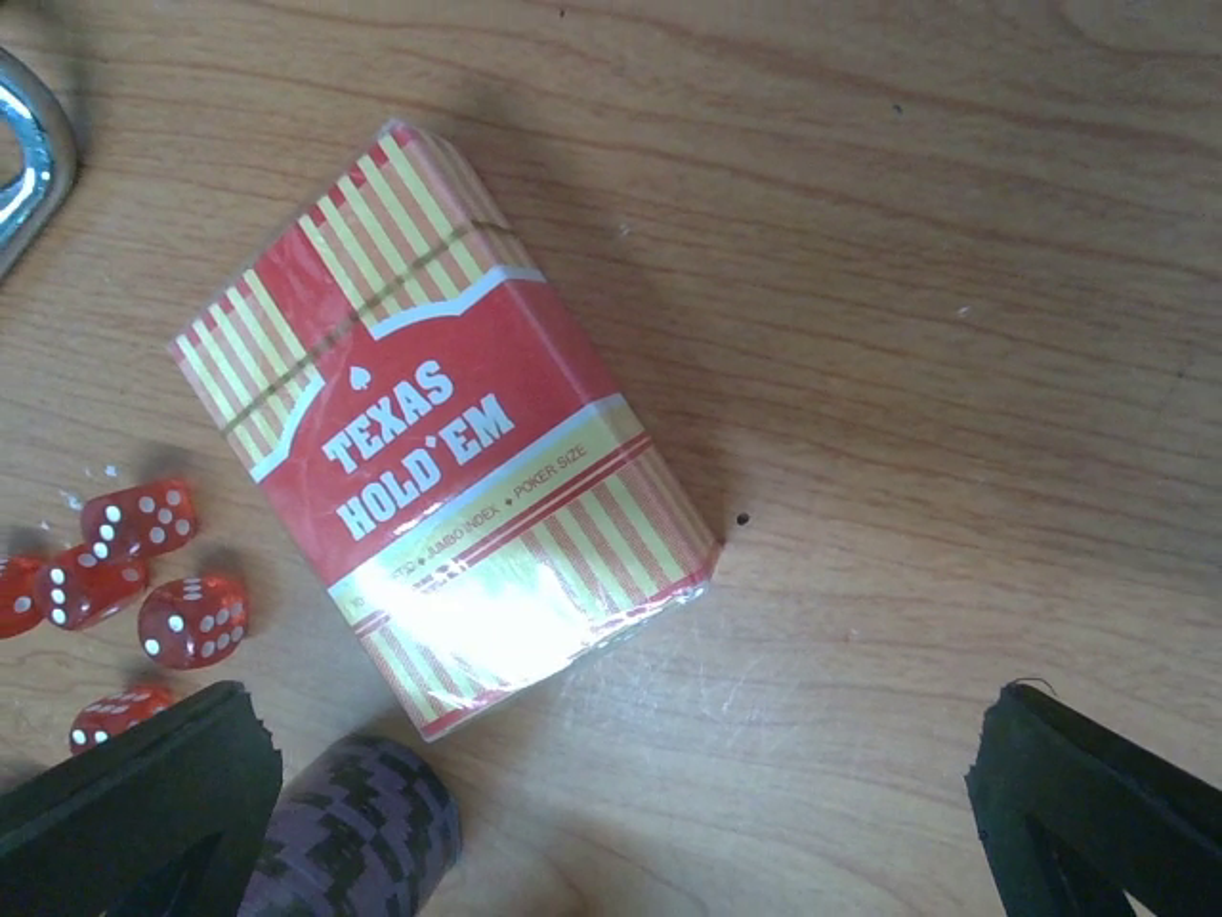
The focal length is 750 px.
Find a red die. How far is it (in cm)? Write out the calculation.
Location: (193, 619)
Edge pixels: (188, 579), (196, 667)
Apparent span = √((196 - 188)² + (667 - 579)²) = 88 px
Physical span ≈ 1.9 cm
Distance from the camera = focal length · physical span / apparent span = 750 · 1.9 / 88 = 16.2 cm
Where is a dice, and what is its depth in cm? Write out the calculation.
Location: (83, 591)
Edge pixels: (73, 549), (106, 616)
Apparent span = √((106 - 73)² + (616 - 549)²) = 75 px
Physical span ≈ 1.7 cm
Distance from the camera = focal length · physical span / apparent span = 750 · 1.7 / 75 = 17.0 cm
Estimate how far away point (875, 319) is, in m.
0.125
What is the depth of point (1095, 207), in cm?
11.3
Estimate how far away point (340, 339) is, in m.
0.129
